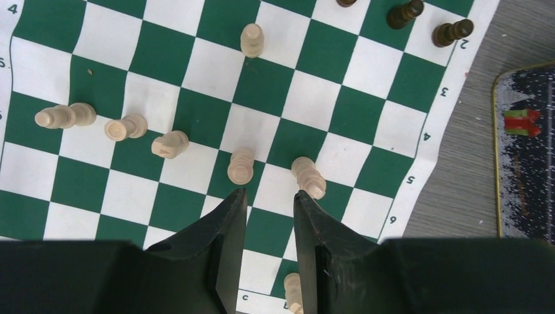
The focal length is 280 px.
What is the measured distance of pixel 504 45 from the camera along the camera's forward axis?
21.5cm

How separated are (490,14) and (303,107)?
0.16 m

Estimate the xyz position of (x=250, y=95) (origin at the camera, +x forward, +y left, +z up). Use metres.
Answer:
(0.207, 0.017, 0.047)

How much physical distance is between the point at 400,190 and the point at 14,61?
11.73 inches

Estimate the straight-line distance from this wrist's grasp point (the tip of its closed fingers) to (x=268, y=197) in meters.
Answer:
0.07

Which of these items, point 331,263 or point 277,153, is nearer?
point 331,263

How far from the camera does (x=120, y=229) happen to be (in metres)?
0.22

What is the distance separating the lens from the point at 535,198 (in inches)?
8.07

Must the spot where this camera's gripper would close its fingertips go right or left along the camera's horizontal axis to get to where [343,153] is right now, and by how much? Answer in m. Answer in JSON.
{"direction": "right", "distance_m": 0.057}

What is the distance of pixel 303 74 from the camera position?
0.21 metres

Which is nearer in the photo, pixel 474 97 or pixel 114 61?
pixel 114 61

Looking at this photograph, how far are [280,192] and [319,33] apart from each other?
122mm

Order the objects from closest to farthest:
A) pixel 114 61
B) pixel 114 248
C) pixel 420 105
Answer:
pixel 114 248 → pixel 114 61 → pixel 420 105

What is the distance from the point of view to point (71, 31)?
7.47 inches

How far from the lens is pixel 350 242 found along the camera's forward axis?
0.08 meters

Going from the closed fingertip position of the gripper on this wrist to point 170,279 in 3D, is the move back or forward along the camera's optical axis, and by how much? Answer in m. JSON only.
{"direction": "back", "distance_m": 0.101}

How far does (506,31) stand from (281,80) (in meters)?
0.18

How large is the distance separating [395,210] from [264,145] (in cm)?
12.2

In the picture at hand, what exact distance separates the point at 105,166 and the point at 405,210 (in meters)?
0.24

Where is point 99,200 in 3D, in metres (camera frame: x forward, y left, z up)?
(0.214, 0.133, -0.031)

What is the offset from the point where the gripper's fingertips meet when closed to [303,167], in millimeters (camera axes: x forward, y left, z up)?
(51, -24, 13)

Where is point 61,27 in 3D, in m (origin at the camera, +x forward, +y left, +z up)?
(0.189, 0.144, 0.090)

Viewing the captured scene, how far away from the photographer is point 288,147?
217 mm

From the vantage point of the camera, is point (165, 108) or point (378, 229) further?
point (378, 229)

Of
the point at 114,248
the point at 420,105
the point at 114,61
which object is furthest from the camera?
the point at 420,105

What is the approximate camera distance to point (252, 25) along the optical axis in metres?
0.16

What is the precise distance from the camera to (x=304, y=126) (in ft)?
0.70
